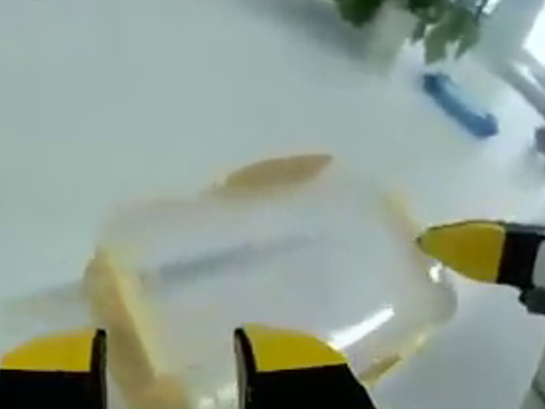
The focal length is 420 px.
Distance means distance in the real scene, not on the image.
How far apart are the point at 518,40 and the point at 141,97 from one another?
15.254 ft

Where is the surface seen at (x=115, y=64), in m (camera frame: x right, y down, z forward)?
(-0.155, -0.140, 0.382)

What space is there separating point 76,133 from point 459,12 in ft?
2.35

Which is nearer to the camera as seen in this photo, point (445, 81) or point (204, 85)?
point (204, 85)

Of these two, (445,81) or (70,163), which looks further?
(445,81)

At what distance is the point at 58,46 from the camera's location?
0.36m

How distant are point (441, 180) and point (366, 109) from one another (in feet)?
0.47

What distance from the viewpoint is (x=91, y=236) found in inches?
9.30

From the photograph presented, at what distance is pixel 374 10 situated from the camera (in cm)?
64.7

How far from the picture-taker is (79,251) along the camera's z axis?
8.87 inches

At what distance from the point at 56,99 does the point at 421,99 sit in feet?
2.03

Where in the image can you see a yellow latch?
[131,340]

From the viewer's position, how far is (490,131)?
73.5 cm

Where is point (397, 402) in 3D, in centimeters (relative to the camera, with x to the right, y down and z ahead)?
(9.1, 13.4, 25.4)

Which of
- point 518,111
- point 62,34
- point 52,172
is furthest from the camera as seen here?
point 518,111

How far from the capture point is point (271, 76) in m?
0.51

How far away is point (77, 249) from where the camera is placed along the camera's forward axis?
0.740 ft

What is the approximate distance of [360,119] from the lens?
53.6cm

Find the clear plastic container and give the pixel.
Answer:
(287, 273)
